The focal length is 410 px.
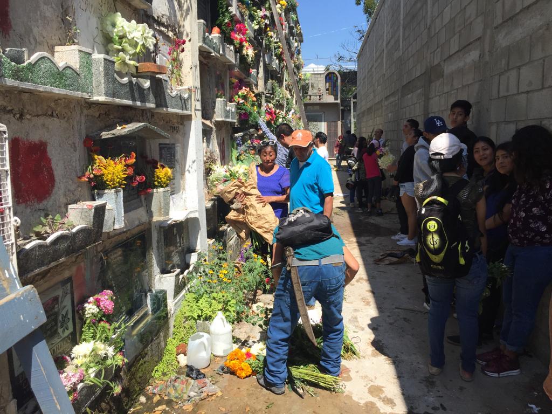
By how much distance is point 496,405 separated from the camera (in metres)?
3.11

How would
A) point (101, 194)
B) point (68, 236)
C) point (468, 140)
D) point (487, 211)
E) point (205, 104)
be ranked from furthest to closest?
point (205, 104)
point (468, 140)
point (487, 211)
point (101, 194)
point (68, 236)

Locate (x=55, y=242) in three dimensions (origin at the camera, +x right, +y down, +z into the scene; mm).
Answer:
(-1256, 201, 2328)

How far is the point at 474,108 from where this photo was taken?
5449 millimetres

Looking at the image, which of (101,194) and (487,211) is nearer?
(101,194)

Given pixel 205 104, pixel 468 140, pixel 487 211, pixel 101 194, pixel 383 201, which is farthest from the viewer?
pixel 383 201

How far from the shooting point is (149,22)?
13.4 ft

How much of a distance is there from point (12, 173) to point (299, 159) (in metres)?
2.08

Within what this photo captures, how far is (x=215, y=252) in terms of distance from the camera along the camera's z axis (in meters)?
5.66

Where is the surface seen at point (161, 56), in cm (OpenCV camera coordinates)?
(-122, -159, 434)

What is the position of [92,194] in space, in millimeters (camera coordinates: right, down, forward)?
(-1352, -89, 3014)

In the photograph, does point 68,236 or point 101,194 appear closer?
point 68,236

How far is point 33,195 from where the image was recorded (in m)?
2.45

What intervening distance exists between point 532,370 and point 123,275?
3.61 m

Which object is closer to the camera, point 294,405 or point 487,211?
point 294,405

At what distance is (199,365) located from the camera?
3777mm

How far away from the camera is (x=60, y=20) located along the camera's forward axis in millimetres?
2705

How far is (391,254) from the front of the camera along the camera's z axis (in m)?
6.62

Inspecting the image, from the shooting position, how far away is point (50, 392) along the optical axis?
184 centimetres

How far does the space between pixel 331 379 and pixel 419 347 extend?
113cm

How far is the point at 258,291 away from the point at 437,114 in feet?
14.9

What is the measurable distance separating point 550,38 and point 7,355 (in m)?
4.69

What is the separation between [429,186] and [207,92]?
4111 millimetres
